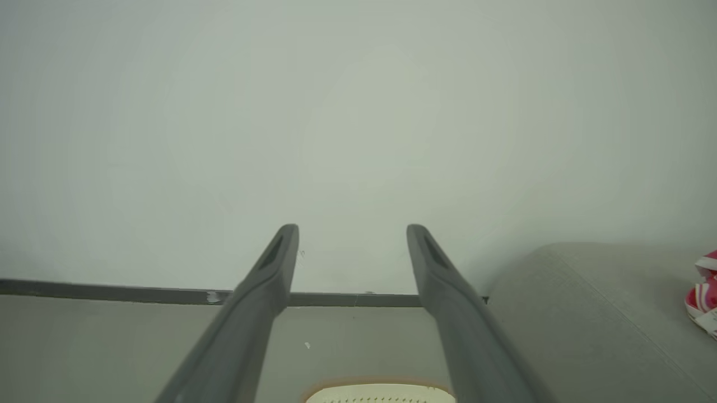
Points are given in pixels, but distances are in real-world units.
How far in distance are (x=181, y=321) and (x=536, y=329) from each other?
29.12 inches

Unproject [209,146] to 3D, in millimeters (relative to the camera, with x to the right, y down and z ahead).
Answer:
(-266, -86, 479)

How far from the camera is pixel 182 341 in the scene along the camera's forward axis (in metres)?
0.54

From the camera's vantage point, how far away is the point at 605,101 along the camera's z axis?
538mm

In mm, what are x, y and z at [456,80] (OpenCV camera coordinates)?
(172, -204, 485)

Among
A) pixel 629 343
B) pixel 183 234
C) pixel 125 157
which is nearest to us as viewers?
pixel 629 343

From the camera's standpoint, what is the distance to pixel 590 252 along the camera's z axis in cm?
52.9

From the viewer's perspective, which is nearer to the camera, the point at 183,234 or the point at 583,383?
the point at 583,383

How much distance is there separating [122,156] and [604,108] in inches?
36.89

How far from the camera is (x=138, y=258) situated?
22.83 inches

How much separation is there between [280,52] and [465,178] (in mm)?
433

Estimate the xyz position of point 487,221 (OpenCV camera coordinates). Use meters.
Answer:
(0.309, 0.065, 0.663)

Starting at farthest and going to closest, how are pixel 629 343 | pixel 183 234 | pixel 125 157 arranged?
pixel 183 234
pixel 125 157
pixel 629 343

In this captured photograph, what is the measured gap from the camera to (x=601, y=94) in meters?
0.53

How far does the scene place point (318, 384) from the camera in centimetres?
39.7

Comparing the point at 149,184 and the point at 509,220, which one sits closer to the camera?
the point at 149,184

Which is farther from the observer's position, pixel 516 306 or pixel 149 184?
pixel 516 306

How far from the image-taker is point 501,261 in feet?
2.46

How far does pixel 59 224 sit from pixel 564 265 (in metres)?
1.01

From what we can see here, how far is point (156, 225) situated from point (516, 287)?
778 mm

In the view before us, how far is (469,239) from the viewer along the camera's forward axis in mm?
687

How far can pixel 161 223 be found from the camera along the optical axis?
545mm

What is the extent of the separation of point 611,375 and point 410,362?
1.207 feet
